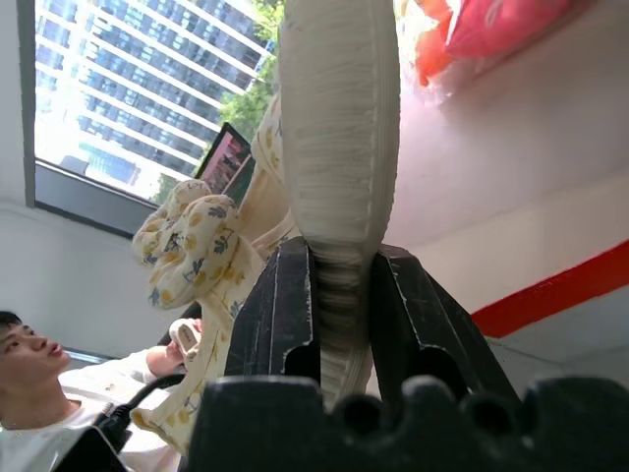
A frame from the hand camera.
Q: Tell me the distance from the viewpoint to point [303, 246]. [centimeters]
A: 8.0 centimeters from the camera.
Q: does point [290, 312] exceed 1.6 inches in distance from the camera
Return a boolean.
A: true
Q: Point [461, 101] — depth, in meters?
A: Point [461, 101] sits about 0.352 meters away.
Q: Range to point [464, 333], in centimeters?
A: The depth is 6.6 centimeters.
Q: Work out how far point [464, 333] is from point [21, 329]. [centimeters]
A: Just about 118.8 centimeters.
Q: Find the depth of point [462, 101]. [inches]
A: 13.8 inches or so.
